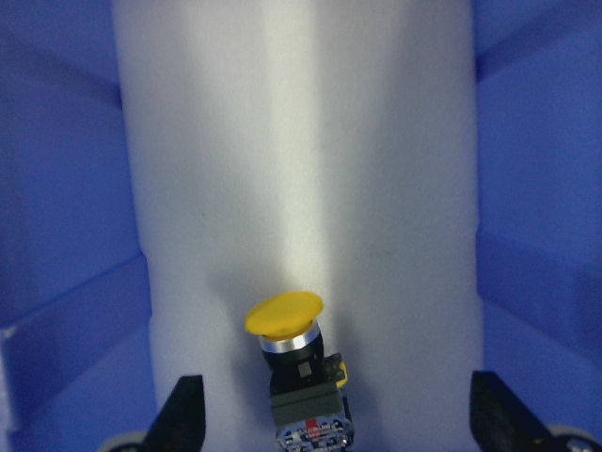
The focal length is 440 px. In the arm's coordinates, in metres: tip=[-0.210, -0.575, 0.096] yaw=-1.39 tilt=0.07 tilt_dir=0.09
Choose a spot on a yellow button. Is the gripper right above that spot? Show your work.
Yellow button: at (287, 320)
Spot straight below the gripper: (325, 330)
Error right in the image ~ -0.019 m
Error up in the image ~ 0.012 m
Image right, in the arm's axes = (cos(yaw), sin(yaw)) = (cos(-1.39), sin(-1.39)) = (0.180, -0.984)
Image up, in the arm's axes = (-sin(yaw), cos(yaw)) = (0.984, 0.180)
Move = error right * image right + error up * image up = -0.019 * (0.180, -0.984) + 0.012 * (0.984, 0.180) = (0.008, 0.021) m
Target = tip + move = (-0.210, -0.575) + (0.008, 0.021) = (-0.202, -0.554) m
Length of the move = sqrt(0.008**2 + 0.021**2) = 0.022 m
Lined up (within 0.02 m)? 0.022 >= 0.02, so no
